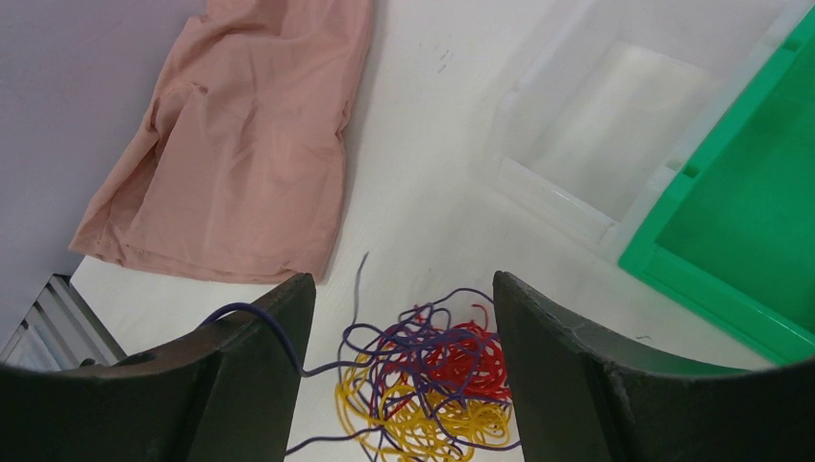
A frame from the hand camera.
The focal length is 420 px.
how far the green tray @ (720, 250) from gripper fingers
(in inches) Just the number.
10.0
